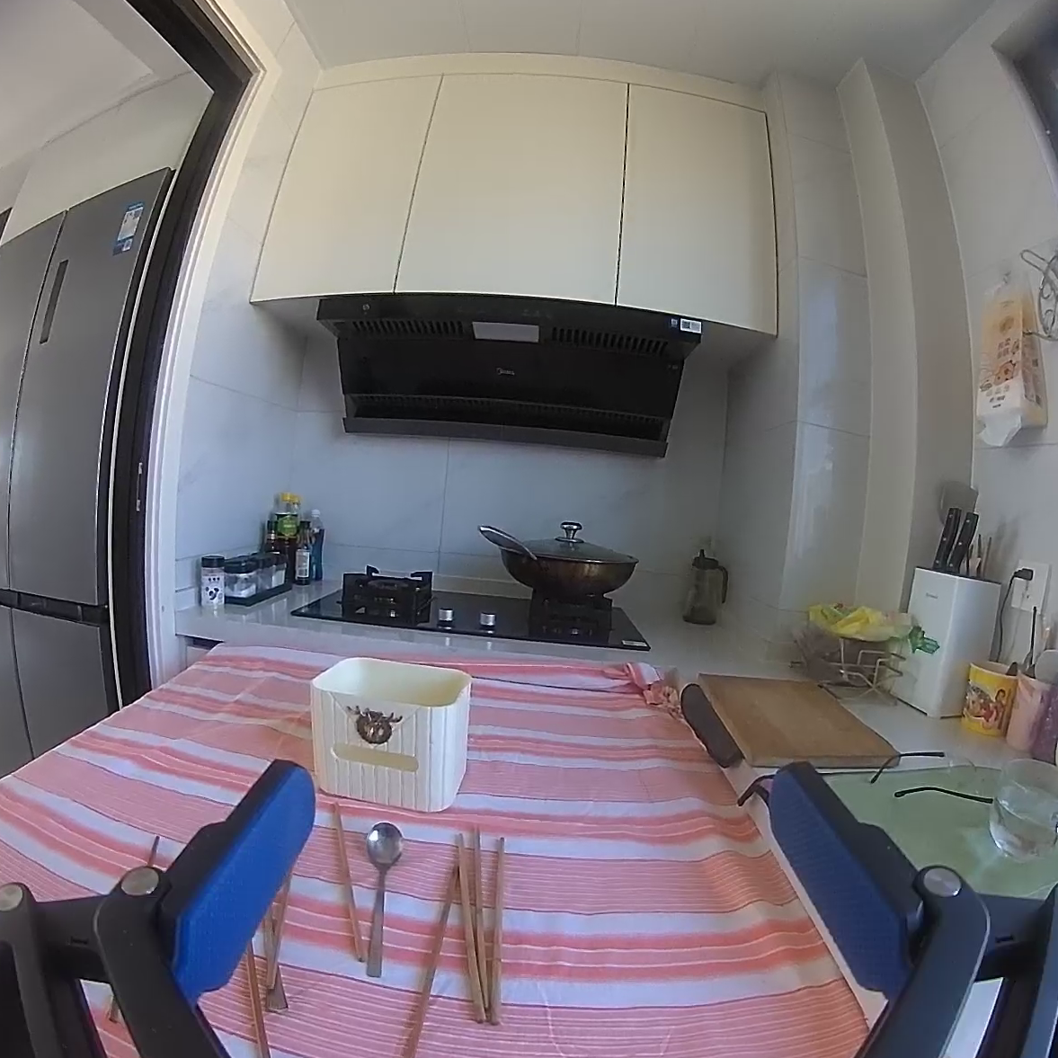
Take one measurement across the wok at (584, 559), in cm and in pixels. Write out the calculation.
True size ≈ 29.1 cm
Edge pixels: (504, 564), (634, 557)
Size in the image = √((634 - 504)² + (564 - 557)²) = 130 px
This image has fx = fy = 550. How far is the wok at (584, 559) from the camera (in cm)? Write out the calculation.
Distance = focal length × true size / size in the image = 550 × 29.1 / 130 = 123.1 cm
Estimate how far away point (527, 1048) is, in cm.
26.7
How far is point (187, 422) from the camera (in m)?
0.944
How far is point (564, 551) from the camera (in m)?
1.196
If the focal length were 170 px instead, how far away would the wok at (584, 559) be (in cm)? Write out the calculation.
Distance = focal length × true size / size in the image = 170 × 29.1 / 130 = 38.1 cm
